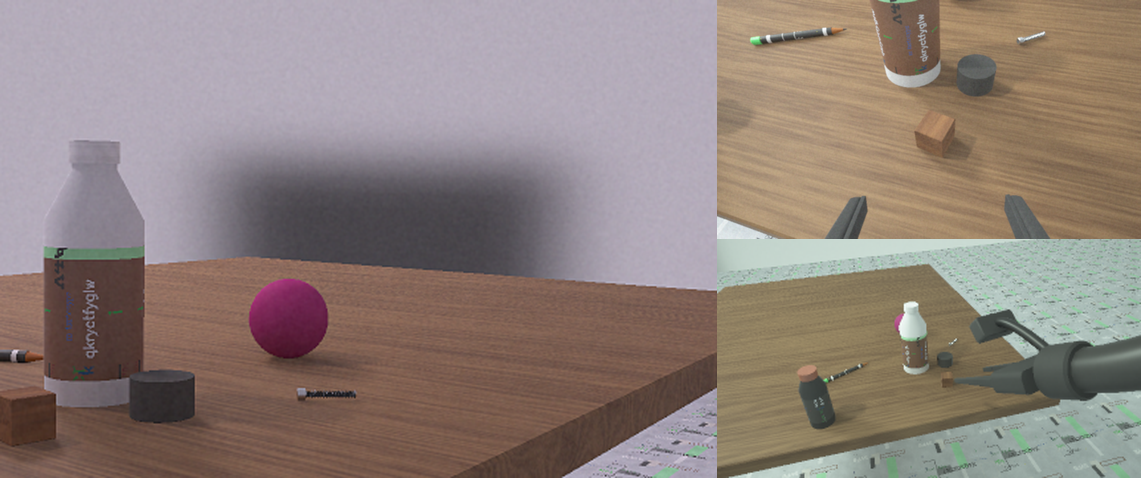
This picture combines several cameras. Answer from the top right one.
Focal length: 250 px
Lining up the fingers on the bolt means moving them 10.8 cm right and 6.0 cm up.
Lining up the fingers on the cap means moving them 3.7 cm right and 3.0 cm up.
Lining up the fingers on the pen means moving them 17.1 cm left and 6.2 cm up.
The separation between the fingertips and the cube measures 8.3 cm.
